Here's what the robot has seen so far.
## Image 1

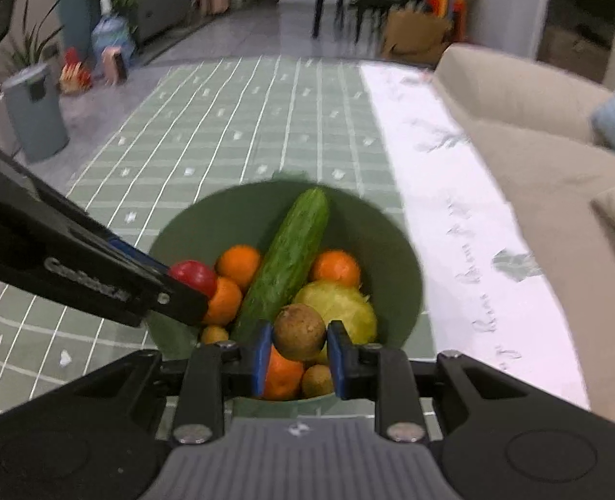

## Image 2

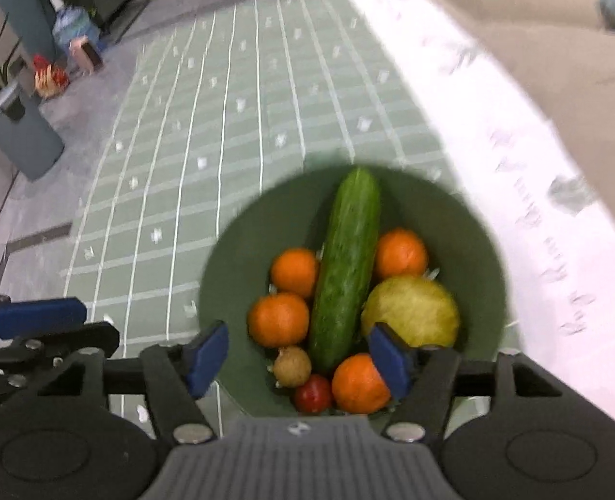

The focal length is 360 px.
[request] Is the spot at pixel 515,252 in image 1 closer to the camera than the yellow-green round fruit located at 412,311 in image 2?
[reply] no
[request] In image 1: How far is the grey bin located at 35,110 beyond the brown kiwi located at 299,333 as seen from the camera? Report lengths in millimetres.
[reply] 973 millimeters
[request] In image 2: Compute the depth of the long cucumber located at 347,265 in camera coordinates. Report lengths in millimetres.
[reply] 248 millimeters
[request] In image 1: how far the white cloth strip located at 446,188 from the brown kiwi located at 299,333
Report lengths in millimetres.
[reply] 380 millimeters
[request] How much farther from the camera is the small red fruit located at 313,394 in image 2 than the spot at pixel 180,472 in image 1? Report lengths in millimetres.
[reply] 181 millimeters
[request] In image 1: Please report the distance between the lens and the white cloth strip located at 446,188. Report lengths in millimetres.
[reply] 448 millimeters
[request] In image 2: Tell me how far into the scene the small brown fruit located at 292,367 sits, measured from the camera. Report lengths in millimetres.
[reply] 230 millimeters
